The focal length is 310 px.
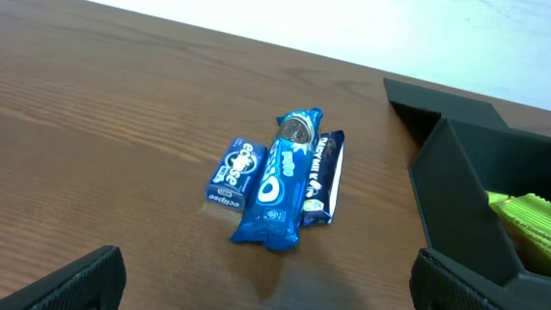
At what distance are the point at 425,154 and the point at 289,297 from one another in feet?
0.732

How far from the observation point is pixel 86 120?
34.3cm

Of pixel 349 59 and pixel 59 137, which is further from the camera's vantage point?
pixel 349 59

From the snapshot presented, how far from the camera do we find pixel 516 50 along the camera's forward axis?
1.815 ft

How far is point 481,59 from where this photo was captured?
569mm

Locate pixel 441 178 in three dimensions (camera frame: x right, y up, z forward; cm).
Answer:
(16.5, -2.3, 31.6)

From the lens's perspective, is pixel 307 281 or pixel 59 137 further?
pixel 59 137

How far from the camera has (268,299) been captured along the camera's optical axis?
23.7 cm

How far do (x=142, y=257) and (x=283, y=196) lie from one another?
121mm

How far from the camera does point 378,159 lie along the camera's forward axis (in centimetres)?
39.0

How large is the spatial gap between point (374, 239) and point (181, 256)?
176 mm

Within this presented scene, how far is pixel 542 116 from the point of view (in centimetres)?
57.7

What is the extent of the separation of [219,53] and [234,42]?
6.0cm

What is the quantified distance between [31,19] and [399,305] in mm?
653

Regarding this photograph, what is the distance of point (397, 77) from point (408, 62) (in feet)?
0.126

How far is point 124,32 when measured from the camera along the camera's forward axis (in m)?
0.521

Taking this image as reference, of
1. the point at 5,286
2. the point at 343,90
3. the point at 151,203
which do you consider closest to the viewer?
the point at 5,286

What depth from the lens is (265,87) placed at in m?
0.470

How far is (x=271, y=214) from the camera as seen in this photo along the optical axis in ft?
0.816

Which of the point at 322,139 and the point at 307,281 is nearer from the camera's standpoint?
the point at 307,281

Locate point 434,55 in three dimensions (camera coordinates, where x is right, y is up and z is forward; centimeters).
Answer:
(29.0, 18.1, 57.6)

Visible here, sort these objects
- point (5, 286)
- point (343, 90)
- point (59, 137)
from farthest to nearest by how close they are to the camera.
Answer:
point (343, 90)
point (59, 137)
point (5, 286)

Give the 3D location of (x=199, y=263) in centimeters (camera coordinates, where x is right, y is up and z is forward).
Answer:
(-6.1, -8.6, 24.7)
